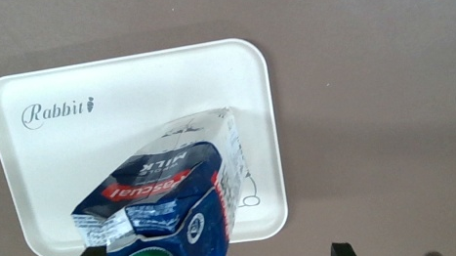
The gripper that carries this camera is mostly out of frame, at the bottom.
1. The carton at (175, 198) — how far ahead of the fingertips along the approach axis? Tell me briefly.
About 41 mm.
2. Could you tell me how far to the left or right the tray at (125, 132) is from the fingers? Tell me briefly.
Roughly 113 mm left for the tray at (125, 132).
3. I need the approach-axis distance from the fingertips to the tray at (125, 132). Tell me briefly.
Approximately 240 mm.
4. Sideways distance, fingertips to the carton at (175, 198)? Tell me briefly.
Estimate: 26 mm left.
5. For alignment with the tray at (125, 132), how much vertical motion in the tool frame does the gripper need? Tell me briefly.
Go 12 mm up.
